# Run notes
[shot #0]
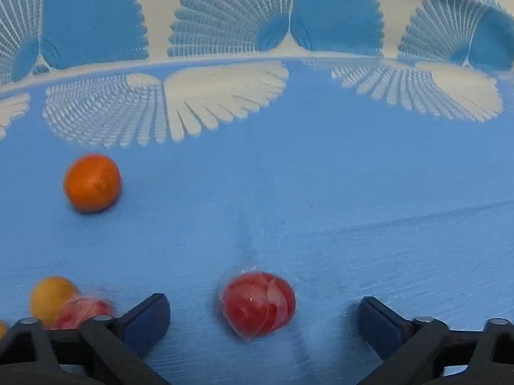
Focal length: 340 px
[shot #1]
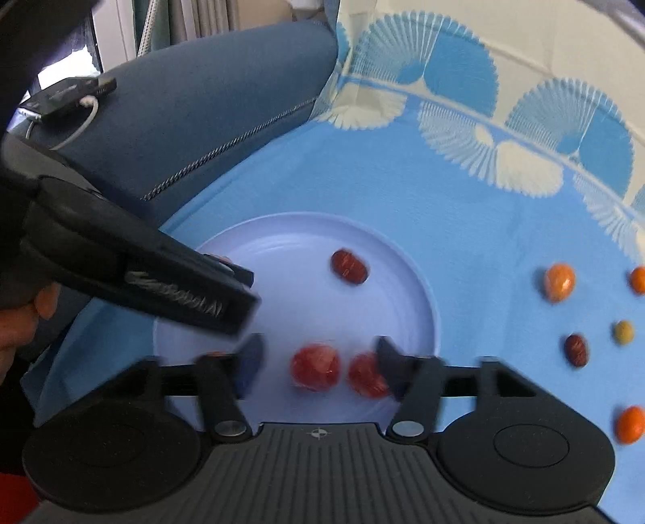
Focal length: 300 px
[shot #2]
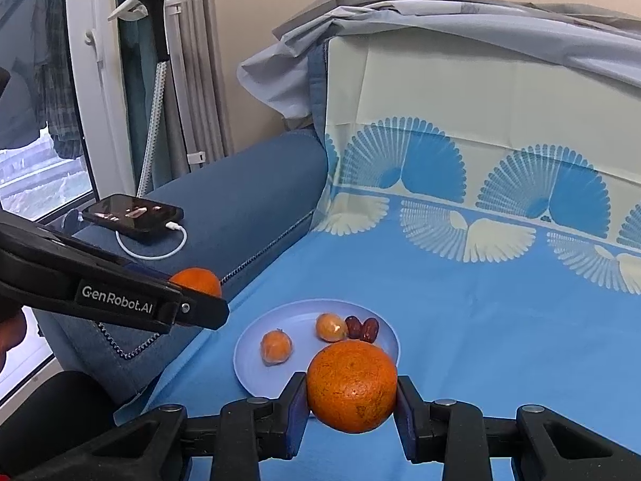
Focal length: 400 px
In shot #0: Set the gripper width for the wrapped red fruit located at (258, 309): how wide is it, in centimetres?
3.1
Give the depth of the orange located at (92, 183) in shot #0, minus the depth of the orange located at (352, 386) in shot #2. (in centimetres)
5.6
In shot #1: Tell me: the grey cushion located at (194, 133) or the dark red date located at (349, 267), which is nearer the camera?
dark red date
